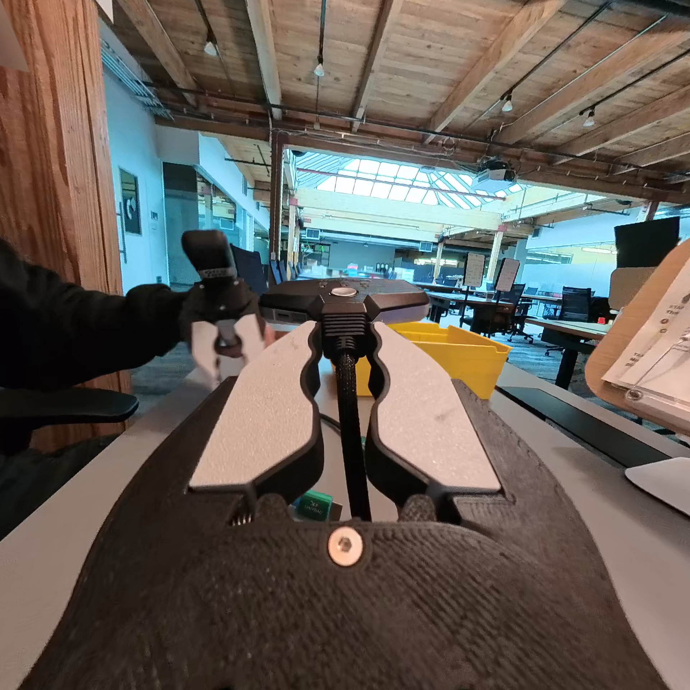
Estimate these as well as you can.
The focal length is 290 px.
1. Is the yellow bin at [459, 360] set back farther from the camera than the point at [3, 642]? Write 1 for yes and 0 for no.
1
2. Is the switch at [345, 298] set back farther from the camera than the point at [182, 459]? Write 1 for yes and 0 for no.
1
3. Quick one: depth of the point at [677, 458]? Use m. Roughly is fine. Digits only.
0.38
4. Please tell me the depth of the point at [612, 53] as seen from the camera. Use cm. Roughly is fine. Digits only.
306
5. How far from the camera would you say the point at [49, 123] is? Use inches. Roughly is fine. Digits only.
23
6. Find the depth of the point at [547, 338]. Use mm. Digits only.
2050
